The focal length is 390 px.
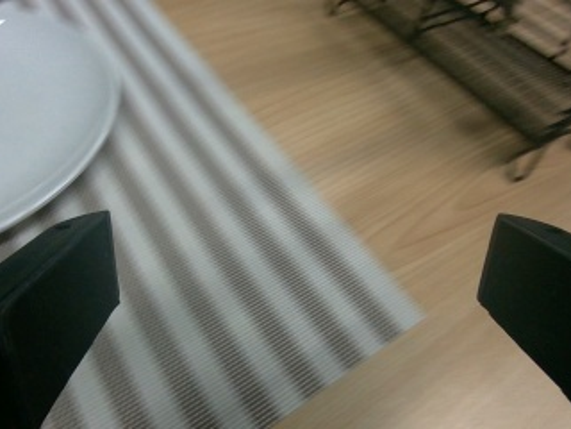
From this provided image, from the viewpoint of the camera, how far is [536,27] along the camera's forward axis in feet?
1.139

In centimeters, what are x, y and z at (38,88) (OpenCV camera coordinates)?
(-16.0, -8.2, 24.0)

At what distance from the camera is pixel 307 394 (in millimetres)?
166

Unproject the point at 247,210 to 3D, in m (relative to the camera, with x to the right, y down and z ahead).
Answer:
(-0.022, -0.002, 0.213)

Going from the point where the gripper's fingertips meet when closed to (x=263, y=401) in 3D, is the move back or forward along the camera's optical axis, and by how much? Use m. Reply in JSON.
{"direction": "forward", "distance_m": 0.048}

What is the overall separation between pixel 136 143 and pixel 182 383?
141mm

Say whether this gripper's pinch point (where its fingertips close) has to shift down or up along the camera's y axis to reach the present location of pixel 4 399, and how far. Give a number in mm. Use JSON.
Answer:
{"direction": "down", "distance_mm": 20}

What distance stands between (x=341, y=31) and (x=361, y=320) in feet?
0.791

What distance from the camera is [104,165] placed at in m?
0.218

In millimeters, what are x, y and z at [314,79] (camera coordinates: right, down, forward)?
(21, -98, 282)

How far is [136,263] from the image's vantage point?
0.188m

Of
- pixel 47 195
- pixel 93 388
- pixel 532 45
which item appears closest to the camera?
pixel 93 388

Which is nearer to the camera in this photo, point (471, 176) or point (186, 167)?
point (186, 167)

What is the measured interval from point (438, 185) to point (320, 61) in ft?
0.425

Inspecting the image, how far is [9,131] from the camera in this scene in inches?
8.64

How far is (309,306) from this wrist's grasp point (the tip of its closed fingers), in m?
0.082

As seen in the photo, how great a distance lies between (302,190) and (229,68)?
11.7 cm

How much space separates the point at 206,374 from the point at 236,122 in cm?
15.3

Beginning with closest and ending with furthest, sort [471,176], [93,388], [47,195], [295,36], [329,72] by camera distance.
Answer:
[93,388] < [47,195] < [471,176] < [329,72] < [295,36]

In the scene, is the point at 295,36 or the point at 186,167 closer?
the point at 186,167

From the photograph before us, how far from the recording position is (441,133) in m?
0.265

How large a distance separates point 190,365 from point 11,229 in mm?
117

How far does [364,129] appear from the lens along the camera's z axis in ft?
0.850

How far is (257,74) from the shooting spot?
27.9 cm

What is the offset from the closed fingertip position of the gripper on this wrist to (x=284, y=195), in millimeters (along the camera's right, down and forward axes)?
(-4, -18, 108)

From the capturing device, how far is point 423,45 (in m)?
0.317

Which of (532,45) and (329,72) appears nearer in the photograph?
(329,72)
